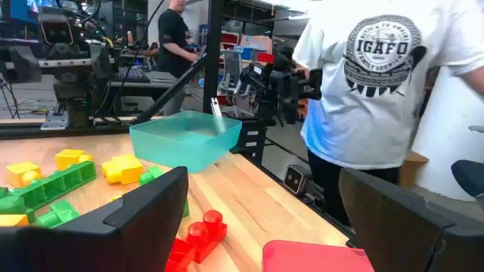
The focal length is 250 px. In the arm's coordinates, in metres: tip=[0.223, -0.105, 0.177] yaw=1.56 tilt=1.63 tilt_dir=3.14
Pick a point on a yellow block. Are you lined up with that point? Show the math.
Yellow block: at (12, 220)
Where the gripper would land, going straight down: below the picture
Error right in the picture ≈ -0.265 m
Error up in the picture ≈ 0.142 m
Picture right, in the arm's axes = (cos(yaw), sin(yaw)) = (cos(1.56), sin(1.56)) = (0.011, 1.000)
Picture up, in the arm's axes = (-sin(yaw), cos(yaw)) = (-1.000, 0.011)
Move = error right · picture right + error up · picture up = -0.265 · (0.011, 1.000) + 0.142 · (-1.000, 0.011) = (-0.145, -0.263) m
New position = tip + move = (0.223, -0.105) + (-0.145, -0.263) = (0.078, -0.368) m
Length of the move = √((-0.145)² + (-0.263)²) = 0.300 m
Lined up (within 0.02 m)? 0.300 ≥ 0.02, so no
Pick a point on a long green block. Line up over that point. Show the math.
Long green block: at (48, 188)
Where the gripper would land, going straight down: below the picture
Error right in the picture ≈ -0.284 m
Error up in the picture ≈ 0.218 m
Picture right, in the arm's axes = (cos(yaw), sin(yaw)) = (cos(1.56), sin(1.56)) = (0.011, 1.000)
Picture up, in the arm's axes = (-sin(yaw), cos(yaw)) = (-1.000, 0.011)
Move = error right · picture right + error up · picture up = -0.284 · (0.011, 1.000) + 0.218 · (-1.000, 0.011) = (-0.221, -0.282) m
New position = tip + move = (0.223, -0.105) + (-0.221, -0.282) = (0.002, -0.387) m
Length of the move = √((-0.221)² + (-0.282)²) = 0.358 m
Lined up already (within 0.02 m)? 0.358 ≥ 0.02, so no
